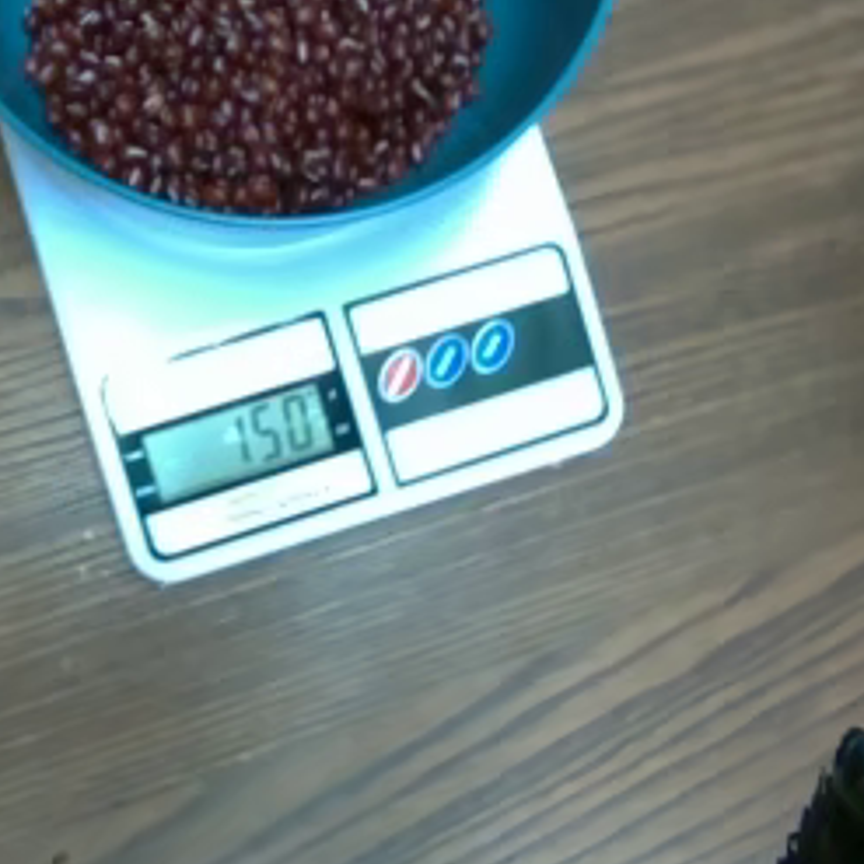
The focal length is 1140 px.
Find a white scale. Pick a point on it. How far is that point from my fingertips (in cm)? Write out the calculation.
Where the fingertips would meet: at (268, 822), depth ≈ 9.5 cm
White scale: at (341, 369), depth ≈ 33.3 cm
Ahead = object depth - fingertip depth = 33.3 - 9.5 = 23.8 cm
Right of the fingertips ≈ 1.9 cm
Down from the fingertips ≈ -4.9 cm
Distance = √(ahead² + right² + down²) = √(23.8² + 1.9² + (-4.9)²) = 24.4 cm
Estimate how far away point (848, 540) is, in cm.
35.6
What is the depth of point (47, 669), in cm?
33.8
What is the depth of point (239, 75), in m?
0.301
